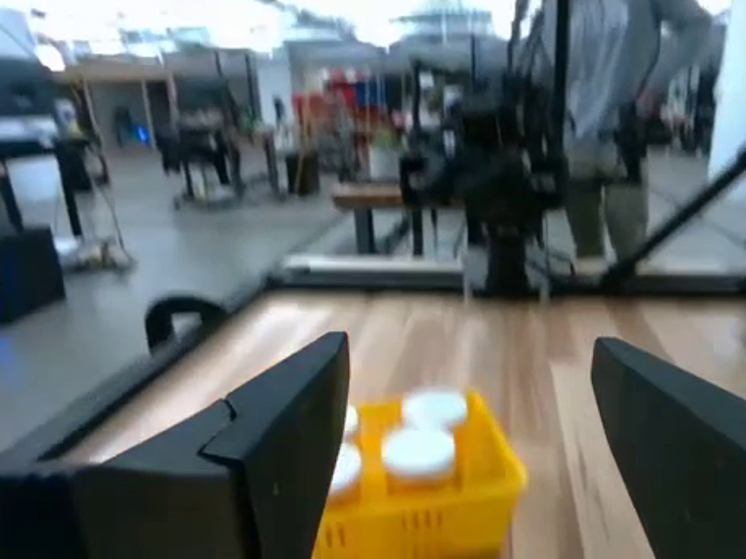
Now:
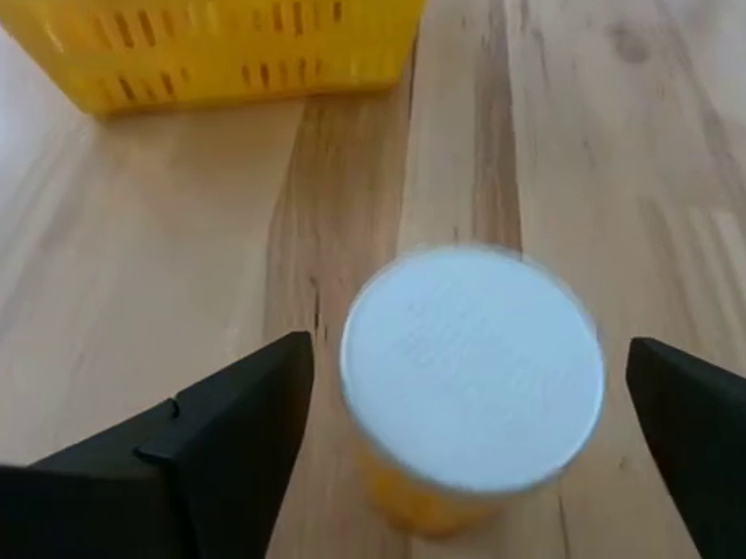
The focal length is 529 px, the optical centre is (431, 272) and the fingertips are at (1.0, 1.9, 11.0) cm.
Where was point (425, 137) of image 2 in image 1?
out of view
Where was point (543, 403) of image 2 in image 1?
out of view
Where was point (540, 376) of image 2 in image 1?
out of view
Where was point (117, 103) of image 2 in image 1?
out of view
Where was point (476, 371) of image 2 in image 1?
out of view
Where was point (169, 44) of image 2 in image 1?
[353, 543]
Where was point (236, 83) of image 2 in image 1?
[391, 558]
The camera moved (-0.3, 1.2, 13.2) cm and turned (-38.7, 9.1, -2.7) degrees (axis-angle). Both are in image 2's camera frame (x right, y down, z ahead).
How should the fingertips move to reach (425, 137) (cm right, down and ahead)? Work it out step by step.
Same point in image 1: out of view, so can't triangulate
Depth by eye: about 22.2 cm
Right of the camera = (x - centre x) * depth / focal length = (425 - 431) * 22.2 / 529 = -0.3 cm
Down from the camera = (y - centre y) * depth / focal length = (137 - 272) * 22.2 / 529 = -5.7 cm
From the fingertips = (right, down, depth) - fingertips = (-0.3, -5.7, 22.2) - (1.0, 1.9, 11.0) = (-1.3, -7.6, 11.2) cm
Between the fingers? no
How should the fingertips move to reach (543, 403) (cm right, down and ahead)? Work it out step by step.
Same point in image 1: out of view, so can't triangulate
Depth by eye: about 9.2 cm
Right of the camera = (x - centre x) * depth / focal length = (543 - 431) * 9.2 / 529 = 1.9 cm
Down from the camera = (y - centre y) * depth / focal length = (403 - 272) * 9.2 / 529 = 2.3 cm
From the fingertips = (right, down, depth) - fingertips = (1.9, 2.3, 9.2) - (1.0, 1.9, 11.0) = (0.9, 0.4, -1.8) cm
Between the fingers? yes
